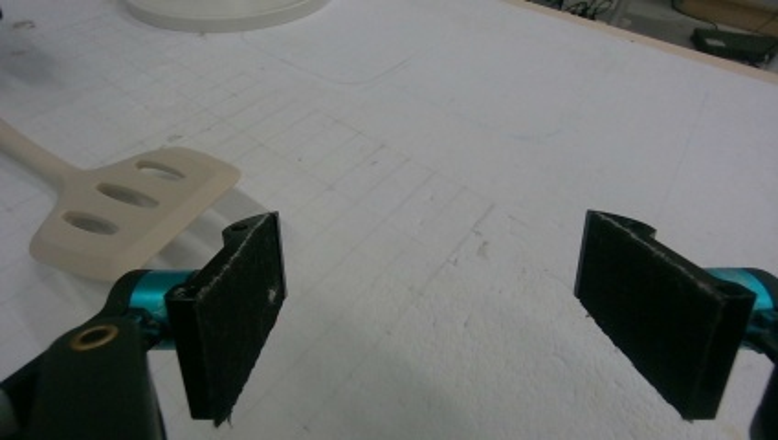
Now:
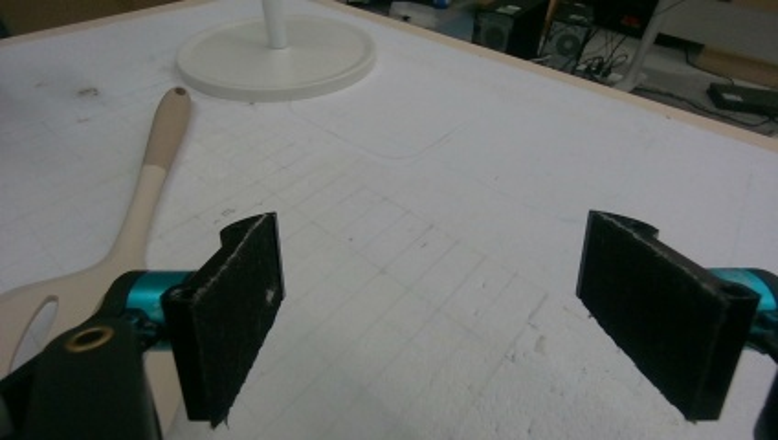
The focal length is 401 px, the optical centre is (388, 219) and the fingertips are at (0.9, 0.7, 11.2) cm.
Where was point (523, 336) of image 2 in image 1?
[467, 242]
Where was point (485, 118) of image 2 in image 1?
[445, 45]
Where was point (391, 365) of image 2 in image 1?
[334, 271]
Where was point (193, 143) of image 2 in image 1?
[139, 74]
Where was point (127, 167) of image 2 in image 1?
[67, 98]
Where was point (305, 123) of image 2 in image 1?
[258, 52]
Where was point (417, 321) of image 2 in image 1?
[363, 231]
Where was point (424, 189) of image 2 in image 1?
[378, 112]
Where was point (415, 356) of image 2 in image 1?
[358, 261]
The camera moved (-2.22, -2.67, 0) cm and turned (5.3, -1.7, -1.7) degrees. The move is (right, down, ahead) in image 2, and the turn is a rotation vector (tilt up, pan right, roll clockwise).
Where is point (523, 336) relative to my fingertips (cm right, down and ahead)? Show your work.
In image 1: (467, 242)
Lens distortion: small
With the camera's turn undone = (467, 242) rotated by (-5.3, 1.7, 1.7) degrees = (479, 282)
Shift in y = 282 - 336 = -54 px
Pixels from centre = 282 - 219 = 63 px
Depth = (focal length * move down - pixels from centre * move ahead) / shift = (401 * (-2.67) - 63 * 0) / (-54) = (-1070.67 - 0) / (-54) = -1070.67 / (-54) = 19.8 cm
Right of the camera = (x - centre x) * depth / focal length = (523 - 388) * 19.8 / 401 = 6.7 cm
Down from the camera = (y - centre y) * depth / focal length = (336 - 219) * 19.8 / 401 = 5.8 cm
Offset = (right, down, depth) - fingertips = (6.7, 5.8, 19.8) - (0.9, 0.7, 11.2) = (5.8, 5.1, 8.6) cm
Between the fingers? no
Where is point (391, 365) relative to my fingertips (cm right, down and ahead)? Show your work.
In image 1: (334, 271)
Lens distortion: small
With the camera's turn undone = (334, 271) rotated by (-5.3, 1.7, 1.7) degrees = (343, 308)
Shift in y = 308 - 365 = -57 px
Pixels from centre = 308 - 219 = 89 px
Depth = (focal length * move down - pixels from centre * move ahead) / shift = (401 * (-2.67) - 89 * 0) / (-57) = (-1070.67 - 0) / (-57) = -1070.67 / (-57) = 18.8 cm
Right of the camera = (x - centre x) * depth / focal length = (391 - 388) * 18.8 / 401 = 0.1 cm
Down from the camera = (y - centre y) * depth / focal length = (365 - 219) * 18.8 / 401 = 6.8 cm
Offset = (right, down, depth) - fingertips = (0.1, 6.8, 18.8) - (0.9, 0.7, 11.2) = (-0.8, 6.1, 7.6) cm
Between the fingers? no
